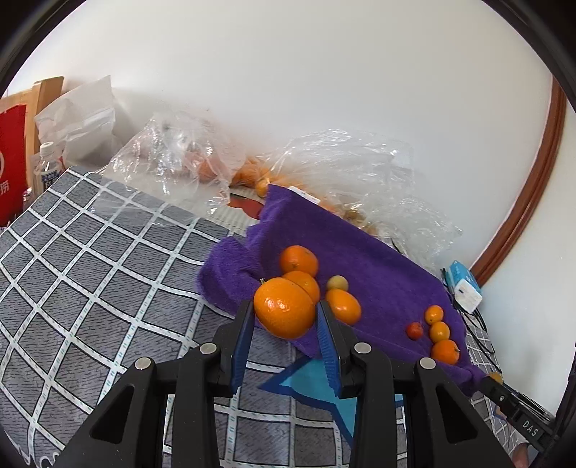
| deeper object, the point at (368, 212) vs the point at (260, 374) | The point at (368, 212). |
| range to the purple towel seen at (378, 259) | 0.338 metres. |
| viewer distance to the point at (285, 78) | 0.329 metres. |
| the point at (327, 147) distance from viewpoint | 0.358 metres. |
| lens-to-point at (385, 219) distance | 0.390 metres. |
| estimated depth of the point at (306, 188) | 0.369 metres. |
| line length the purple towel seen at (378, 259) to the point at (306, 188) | 0.170 metres. |
